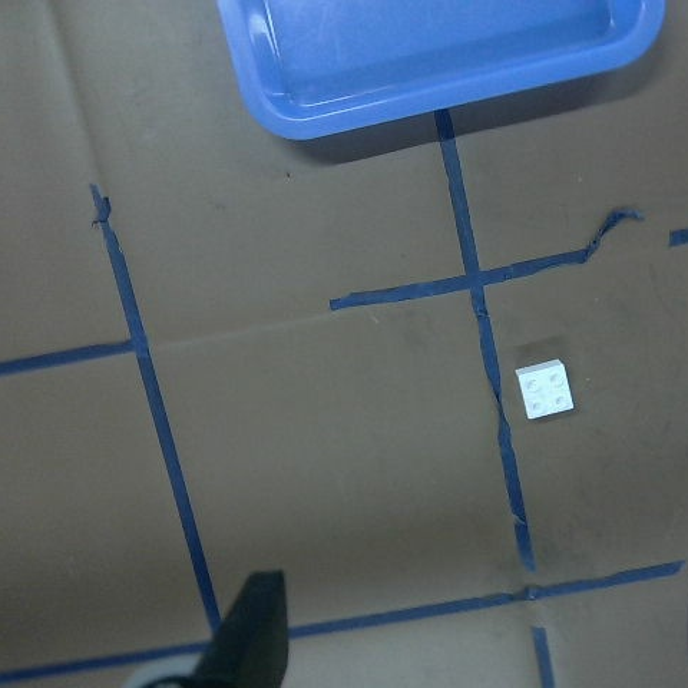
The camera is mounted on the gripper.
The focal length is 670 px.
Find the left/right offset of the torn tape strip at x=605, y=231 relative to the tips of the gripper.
102mm to the right
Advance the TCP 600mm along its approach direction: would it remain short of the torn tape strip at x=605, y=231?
Nope
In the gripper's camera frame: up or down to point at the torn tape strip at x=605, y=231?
Up
